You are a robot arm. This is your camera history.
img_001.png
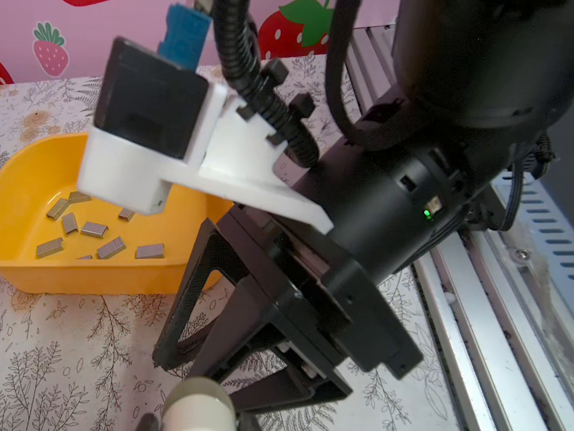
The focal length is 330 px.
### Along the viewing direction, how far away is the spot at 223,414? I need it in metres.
0.085 m

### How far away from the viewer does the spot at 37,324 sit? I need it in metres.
0.251 m

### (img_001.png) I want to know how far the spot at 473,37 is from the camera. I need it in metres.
0.102 m

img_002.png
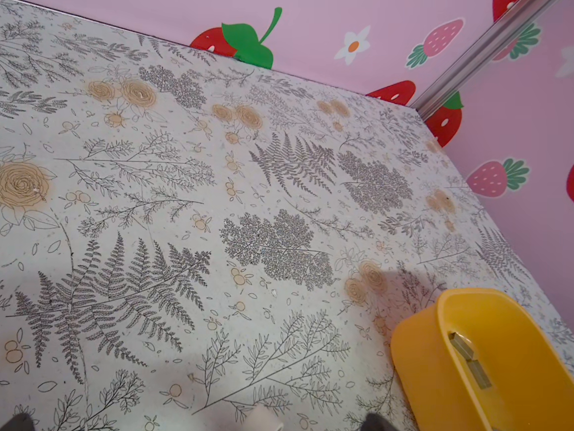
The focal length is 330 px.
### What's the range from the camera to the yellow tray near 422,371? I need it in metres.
0.325 m

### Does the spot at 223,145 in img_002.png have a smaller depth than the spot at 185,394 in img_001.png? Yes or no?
no

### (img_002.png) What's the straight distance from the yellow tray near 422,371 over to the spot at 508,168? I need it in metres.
0.548 m

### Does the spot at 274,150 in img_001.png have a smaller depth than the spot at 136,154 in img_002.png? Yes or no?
yes

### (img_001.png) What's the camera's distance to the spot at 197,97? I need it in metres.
0.099 m

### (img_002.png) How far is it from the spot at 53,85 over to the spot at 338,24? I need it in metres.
0.455 m

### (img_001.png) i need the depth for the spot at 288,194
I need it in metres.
0.125 m

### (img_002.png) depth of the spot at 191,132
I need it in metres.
0.367 m

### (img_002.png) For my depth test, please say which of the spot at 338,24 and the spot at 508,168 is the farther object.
the spot at 508,168

